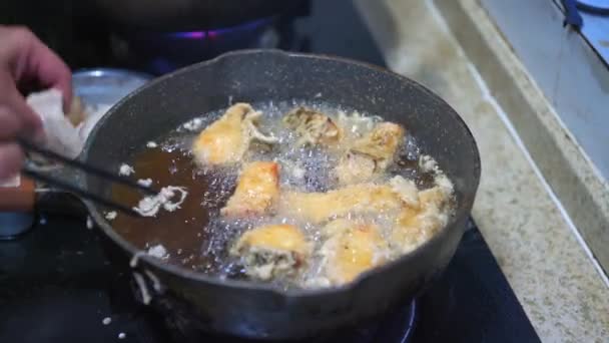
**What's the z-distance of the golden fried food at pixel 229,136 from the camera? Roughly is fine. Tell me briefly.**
Approximately 86 centimeters.

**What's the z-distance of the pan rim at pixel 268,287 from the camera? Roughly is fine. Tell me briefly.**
Approximately 67 centimeters.

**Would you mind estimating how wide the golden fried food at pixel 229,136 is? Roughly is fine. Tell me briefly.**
Approximately 4 centimeters.

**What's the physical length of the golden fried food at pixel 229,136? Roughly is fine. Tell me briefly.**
6 centimeters, roughly.

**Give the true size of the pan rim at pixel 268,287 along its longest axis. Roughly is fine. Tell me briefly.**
It's 25 centimeters long.

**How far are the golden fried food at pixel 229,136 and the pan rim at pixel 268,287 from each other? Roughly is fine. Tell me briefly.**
Close to 22 centimeters.

